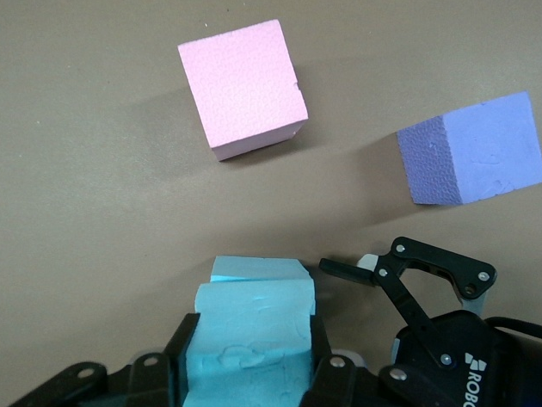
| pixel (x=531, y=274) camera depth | 28 cm |
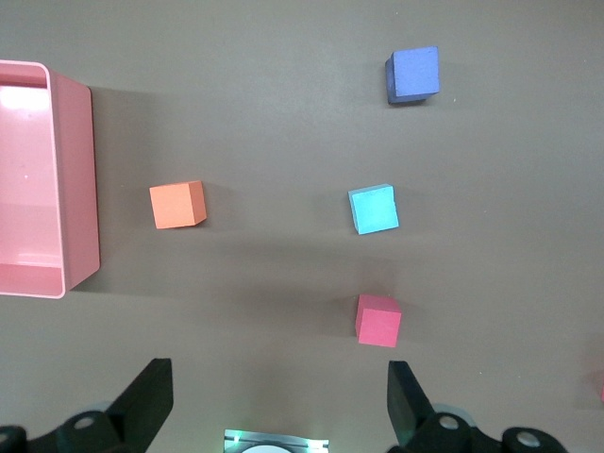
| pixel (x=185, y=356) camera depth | 65 cm |
